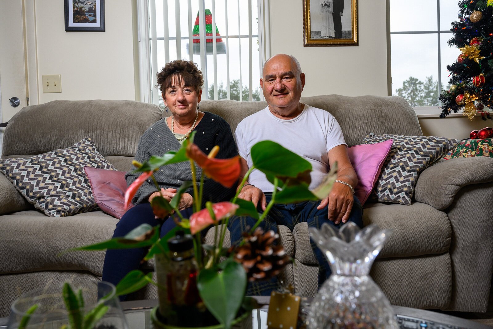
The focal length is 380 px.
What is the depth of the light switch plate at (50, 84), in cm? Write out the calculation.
Endpoints: (42, 84), (61, 84)
True span ≈ 12.8 cm
Span in the image = 61 − 42 = 19 px
Distance from the camera = focal length × true span / span in the image = 380 × 12.8 / 19 = 256.0 cm
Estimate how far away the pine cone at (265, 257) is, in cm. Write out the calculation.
Endpoints: (247, 230), (270, 277)
True span ≈ 7.0 cm
Span in the image = √((270 − 247)² + (277 − 230)²) = 52 px
Distance from the camera = focal length × true span / span in the image = 380 × 7.0 / 52 = 51.2 cm
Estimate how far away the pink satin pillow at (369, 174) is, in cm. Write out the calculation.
Endpoints: (363, 144), (363, 206)
True span ≈ 28.9 cm
Span in the image = 206 − 144 = 62 px
Distance from the camera = focal length × true span / span in the image = 380 × 28.9 / 62 = 177.1 cm
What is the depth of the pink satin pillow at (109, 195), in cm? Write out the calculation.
Endpoints: (117, 170), (117, 218)
True span ≈ 22.8 cm
Span in the image = 218 − 170 = 48 px
Distance from the camera = focal length × true span / span in the image = 380 × 22.8 / 48 = 180.5 cm
